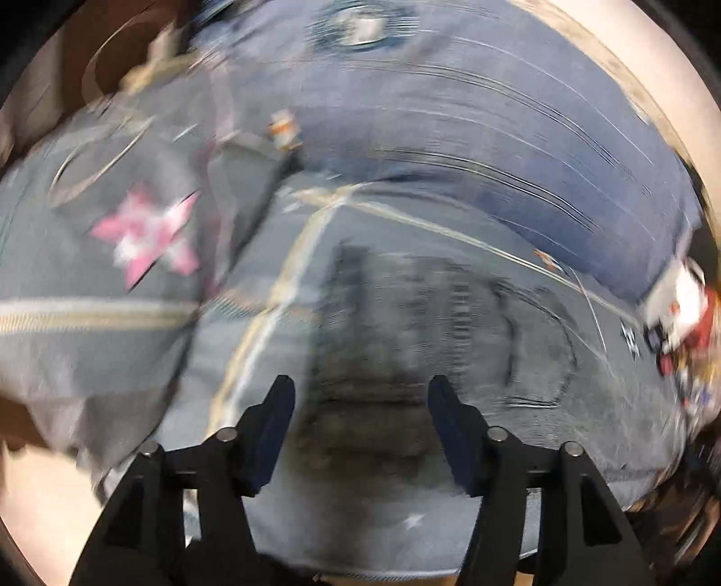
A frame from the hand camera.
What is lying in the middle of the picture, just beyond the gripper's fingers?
It is a folded dark grey denim garment.
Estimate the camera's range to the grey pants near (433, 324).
209 mm.
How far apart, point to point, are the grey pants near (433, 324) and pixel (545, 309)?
189 mm.
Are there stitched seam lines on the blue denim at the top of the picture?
Yes, there are.
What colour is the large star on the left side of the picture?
The large star is pink and white.
